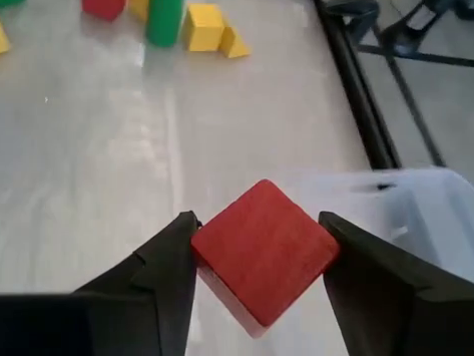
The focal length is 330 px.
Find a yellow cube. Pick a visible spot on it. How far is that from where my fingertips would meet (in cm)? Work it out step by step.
Where the fingertips would meet: pixel (252, 231), depth ≈ 10.9 cm
Yellow cube: pixel (204, 18), depth ≈ 31.1 cm
Forward = object depth − fingertip depth = 31.1 − 10.9 = 20.2 cm
Right of the fingertips ≈ -2.6 cm
Down from the fingertips ≈ -16.9 cm
Straight-line distance = √(forward² + right² + down²) = √(20.2² + (-2.6)² + (-16.9)²) = 26.5 cm
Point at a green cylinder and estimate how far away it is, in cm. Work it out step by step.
Position in the image: (162, 26)
Edges: (148, 18), (181, 21)
Span in the image = √((181 − 148)² + (21 − 18)²) = 33 px
Actual span ≈ 3.0 cm
Depth = focal length × actual span / span in the image = 330 × 3.0 / 33 = 30.0 cm
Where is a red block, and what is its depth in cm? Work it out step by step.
Position in the image: (265, 249)
Edges: (219, 213), (300, 295)
Span in the image = √((300 − 219)² + (295 − 213)²) = 115 px
Actual span ≈ 3.1 cm
Depth = focal length × actual span / span in the image = 330 × 3.1 / 115 = 8.9 cm
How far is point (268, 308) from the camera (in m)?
0.086
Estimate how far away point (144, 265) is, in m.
0.069
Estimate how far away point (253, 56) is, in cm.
34.3
